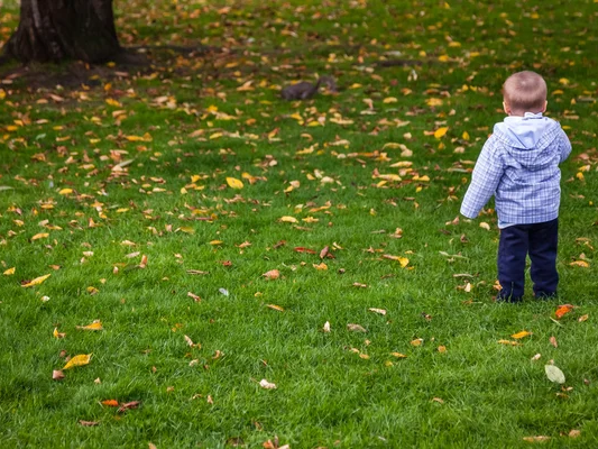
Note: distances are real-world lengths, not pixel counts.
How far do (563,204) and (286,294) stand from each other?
13.2 ft

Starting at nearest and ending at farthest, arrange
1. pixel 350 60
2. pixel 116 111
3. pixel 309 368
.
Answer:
pixel 309 368, pixel 116 111, pixel 350 60

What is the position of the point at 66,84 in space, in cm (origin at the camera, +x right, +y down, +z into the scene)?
(-334, -201, 2009)

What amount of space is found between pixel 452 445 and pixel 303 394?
108 centimetres

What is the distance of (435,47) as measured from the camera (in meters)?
23.6

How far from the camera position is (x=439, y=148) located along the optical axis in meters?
15.3

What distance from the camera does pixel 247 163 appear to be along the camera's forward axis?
15.1m

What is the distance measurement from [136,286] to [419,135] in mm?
7348

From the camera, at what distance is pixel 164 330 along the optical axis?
26.9ft

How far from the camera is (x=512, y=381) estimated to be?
7074mm

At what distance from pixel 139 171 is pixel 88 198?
1599 millimetres

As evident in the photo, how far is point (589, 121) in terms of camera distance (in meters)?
16.2

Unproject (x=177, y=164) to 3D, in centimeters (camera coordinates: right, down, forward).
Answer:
(-129, -64, 1492)

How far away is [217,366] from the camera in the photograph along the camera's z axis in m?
7.51

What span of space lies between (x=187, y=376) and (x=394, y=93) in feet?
41.1

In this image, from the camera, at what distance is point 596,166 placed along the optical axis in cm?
1379

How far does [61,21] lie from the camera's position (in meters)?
20.5

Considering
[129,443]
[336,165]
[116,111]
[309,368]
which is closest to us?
[129,443]

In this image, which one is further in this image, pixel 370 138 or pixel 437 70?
pixel 437 70

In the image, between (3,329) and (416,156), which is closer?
(3,329)

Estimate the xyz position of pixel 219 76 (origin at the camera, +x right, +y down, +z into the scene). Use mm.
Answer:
(-1226, -2271, 21489)

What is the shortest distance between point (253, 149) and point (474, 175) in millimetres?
7212
